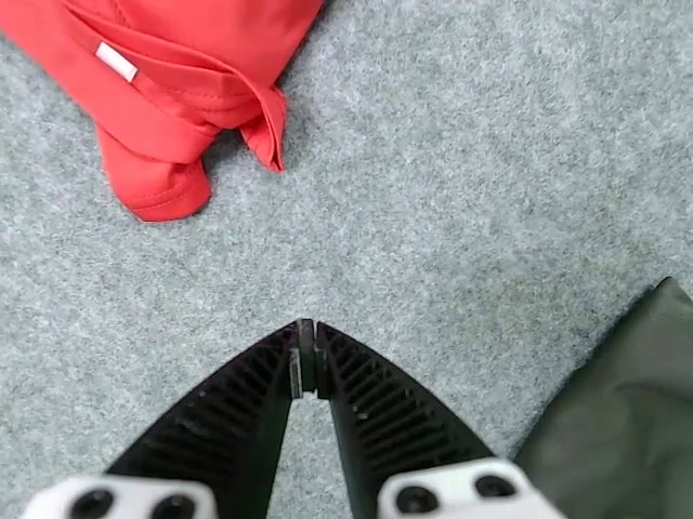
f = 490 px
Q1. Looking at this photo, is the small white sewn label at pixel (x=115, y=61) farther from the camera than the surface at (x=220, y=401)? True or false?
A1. True.

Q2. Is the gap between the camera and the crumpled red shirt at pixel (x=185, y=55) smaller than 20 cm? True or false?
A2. True.

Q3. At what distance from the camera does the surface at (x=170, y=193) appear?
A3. In camera coordinates, the surface at (x=170, y=193) has a depth of 21.1 cm.

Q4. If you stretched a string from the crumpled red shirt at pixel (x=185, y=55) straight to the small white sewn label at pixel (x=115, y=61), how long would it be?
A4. As the crow flies, the crumpled red shirt at pixel (x=185, y=55) to the small white sewn label at pixel (x=115, y=61) is 3.0 cm.

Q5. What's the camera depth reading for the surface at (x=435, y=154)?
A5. Relative to the camera, the surface at (x=435, y=154) sits at a depth of 23.2 cm.

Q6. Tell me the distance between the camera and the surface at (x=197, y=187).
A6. The surface at (x=197, y=187) is at a depth of 22.0 cm.

